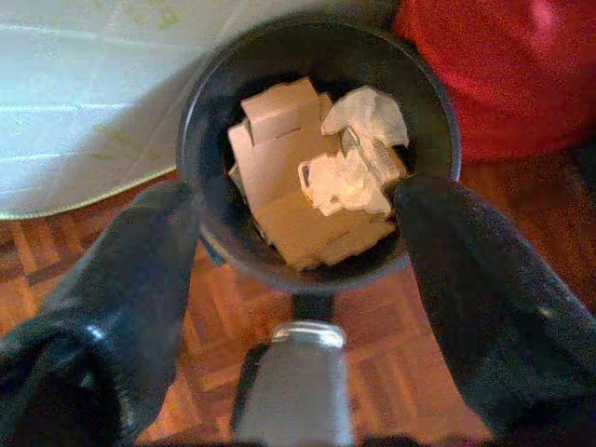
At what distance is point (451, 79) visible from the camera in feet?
1.185

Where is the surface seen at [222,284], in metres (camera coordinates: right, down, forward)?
(-0.134, 0.114, 0.668)

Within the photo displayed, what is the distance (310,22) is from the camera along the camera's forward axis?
0.386 m

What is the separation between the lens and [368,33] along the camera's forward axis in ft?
1.252

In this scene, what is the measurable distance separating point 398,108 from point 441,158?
0.088m

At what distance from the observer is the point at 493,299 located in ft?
0.201

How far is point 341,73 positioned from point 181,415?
0.635 meters

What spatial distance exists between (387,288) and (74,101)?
0.516 meters

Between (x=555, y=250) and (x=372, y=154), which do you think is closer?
(x=372, y=154)

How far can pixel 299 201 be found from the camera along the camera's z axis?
52.4 centimetres

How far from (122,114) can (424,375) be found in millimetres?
603

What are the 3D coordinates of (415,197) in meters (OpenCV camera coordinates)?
(0.028, -0.005, 0.089)

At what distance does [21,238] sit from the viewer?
0.710 m

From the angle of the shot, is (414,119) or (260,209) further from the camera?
(260,209)

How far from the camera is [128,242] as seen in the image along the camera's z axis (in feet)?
0.216

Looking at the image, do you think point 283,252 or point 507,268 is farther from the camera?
point 283,252

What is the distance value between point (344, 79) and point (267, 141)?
122 mm

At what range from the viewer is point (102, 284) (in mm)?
59

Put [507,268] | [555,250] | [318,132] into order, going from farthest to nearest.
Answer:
[555,250] > [318,132] > [507,268]

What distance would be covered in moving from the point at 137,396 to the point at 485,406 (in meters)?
0.061

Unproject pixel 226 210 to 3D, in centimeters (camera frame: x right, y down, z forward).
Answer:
(-9.3, -1.3, 49.6)

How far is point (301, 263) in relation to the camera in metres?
0.477

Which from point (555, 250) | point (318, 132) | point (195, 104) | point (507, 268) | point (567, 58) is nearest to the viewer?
point (507, 268)
